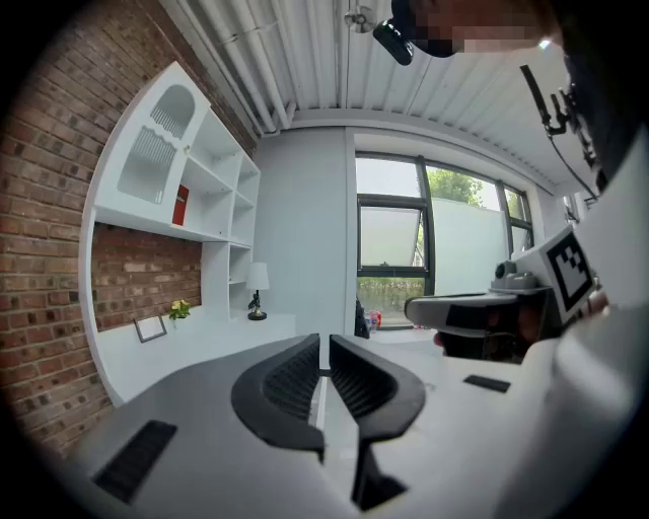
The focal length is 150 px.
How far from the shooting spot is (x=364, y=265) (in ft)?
6.007

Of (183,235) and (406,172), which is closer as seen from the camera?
(183,235)

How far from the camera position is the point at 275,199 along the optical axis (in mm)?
1475

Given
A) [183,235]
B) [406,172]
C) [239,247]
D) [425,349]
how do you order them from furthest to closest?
[406,172], [425,349], [239,247], [183,235]

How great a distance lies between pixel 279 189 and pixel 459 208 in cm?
246.7

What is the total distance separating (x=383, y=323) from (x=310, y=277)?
111.0 cm

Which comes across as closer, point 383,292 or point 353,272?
point 353,272

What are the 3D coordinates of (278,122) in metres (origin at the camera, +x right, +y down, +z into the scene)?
(-0.522, -1.552, 1.348)

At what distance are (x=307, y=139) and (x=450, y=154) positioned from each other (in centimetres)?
199.4

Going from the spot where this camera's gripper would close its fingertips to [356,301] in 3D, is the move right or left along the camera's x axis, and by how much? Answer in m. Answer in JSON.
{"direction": "right", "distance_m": 0.322}

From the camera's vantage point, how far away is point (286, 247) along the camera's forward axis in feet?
4.731

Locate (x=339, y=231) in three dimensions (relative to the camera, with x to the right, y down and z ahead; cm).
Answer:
(13.8, -26.6, 144.5)

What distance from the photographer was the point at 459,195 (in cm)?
176.8

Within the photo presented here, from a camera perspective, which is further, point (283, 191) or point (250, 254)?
point (283, 191)

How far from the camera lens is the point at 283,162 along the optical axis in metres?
1.509

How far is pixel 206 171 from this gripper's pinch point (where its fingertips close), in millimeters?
948

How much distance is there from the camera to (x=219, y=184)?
2.524 ft

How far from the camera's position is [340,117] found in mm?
1408

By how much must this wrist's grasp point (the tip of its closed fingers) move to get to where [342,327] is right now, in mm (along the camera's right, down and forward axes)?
(160, 607, 1290)

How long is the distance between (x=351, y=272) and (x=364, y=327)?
1.961 ft

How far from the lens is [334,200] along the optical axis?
146.3cm

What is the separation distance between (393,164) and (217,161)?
6.861 feet

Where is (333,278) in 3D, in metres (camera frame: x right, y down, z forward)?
(0.078, 0.176, 1.422)

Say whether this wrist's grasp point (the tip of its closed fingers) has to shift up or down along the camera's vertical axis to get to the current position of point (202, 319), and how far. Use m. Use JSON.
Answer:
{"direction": "down", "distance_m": 0.339}

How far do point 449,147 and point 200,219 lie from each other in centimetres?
288.2

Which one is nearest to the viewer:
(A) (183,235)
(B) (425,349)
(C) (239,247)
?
(A) (183,235)

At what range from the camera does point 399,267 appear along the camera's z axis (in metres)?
1.713
